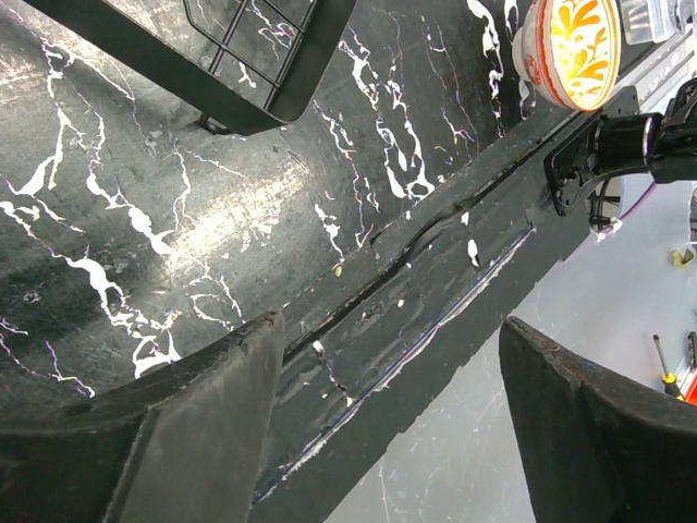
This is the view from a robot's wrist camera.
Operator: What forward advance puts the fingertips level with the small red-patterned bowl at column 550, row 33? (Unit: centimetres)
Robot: 28.7 centimetres
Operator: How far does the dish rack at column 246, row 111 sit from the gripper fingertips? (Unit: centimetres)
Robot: 12.3 centimetres
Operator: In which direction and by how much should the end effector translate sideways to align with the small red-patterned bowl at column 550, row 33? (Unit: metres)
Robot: right: 0.121 metres
